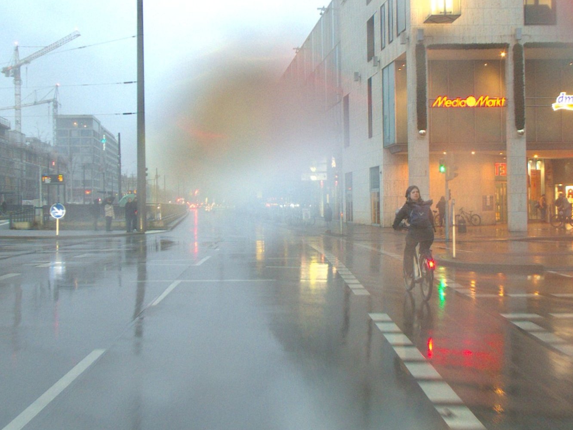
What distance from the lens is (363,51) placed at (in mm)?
46153

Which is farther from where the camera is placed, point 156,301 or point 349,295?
point 349,295

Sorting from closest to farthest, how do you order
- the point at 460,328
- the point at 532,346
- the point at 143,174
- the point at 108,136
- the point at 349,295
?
the point at 532,346, the point at 460,328, the point at 108,136, the point at 143,174, the point at 349,295

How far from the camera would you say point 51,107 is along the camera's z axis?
28911 millimetres

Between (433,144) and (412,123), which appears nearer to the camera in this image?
(412,123)

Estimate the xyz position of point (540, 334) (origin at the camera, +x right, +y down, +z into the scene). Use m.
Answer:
(2.92, 1.31, 8.12)

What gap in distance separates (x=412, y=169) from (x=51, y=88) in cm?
1831

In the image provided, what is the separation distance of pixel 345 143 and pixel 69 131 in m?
22.5

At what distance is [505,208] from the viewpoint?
1742 inches

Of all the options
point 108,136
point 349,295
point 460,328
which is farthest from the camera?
point 349,295

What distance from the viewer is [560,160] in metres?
49.1

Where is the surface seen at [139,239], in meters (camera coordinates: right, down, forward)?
(-6.38, 1.01, 30.06)

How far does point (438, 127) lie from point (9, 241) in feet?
77.3

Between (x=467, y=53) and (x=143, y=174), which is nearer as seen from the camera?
(x=143, y=174)

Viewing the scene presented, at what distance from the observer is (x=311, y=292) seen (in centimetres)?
4747

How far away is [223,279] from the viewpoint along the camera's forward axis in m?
13.1

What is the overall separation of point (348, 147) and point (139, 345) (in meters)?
40.7

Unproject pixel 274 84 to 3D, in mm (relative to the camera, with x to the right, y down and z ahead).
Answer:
(-798, -8447, 46802)

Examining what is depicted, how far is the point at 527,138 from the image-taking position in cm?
3596

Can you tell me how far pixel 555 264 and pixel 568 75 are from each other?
27893 mm

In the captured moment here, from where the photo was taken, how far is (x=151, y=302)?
33.3 feet

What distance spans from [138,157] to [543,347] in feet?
99.0

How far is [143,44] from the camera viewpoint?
35.5 meters
